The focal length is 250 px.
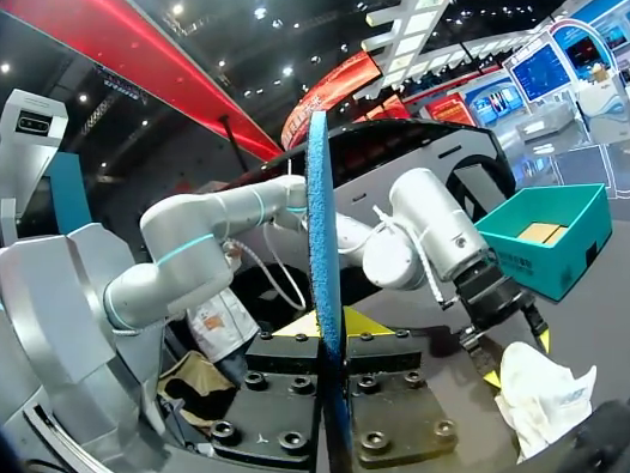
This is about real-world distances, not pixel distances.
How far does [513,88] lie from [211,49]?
27.341 feet

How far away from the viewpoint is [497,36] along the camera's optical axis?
465.6 centimetres

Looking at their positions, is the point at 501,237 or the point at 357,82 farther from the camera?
the point at 357,82

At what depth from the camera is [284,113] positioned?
7.060m

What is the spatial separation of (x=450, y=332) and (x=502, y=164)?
2.934 m

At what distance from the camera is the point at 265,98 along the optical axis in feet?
21.179

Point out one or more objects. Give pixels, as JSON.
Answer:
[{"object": "insole", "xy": [325, 253]}, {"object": "shoe", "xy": [544, 396]}]

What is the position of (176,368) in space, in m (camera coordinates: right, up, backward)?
(-1.142, -1.091, -1.656)

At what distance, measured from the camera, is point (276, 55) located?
514.4cm

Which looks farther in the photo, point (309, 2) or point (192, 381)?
point (309, 2)

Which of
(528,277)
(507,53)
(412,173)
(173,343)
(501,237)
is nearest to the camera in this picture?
(412,173)

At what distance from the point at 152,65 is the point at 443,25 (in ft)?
26.226

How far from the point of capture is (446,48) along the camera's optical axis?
558.3 centimetres

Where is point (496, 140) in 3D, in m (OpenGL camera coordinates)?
(2.276, 1.177, -2.435)

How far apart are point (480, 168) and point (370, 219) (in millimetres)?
1901

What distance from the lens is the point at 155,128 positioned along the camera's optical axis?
533.3 cm

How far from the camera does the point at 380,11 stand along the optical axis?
427.4cm

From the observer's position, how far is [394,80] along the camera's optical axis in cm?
631.1
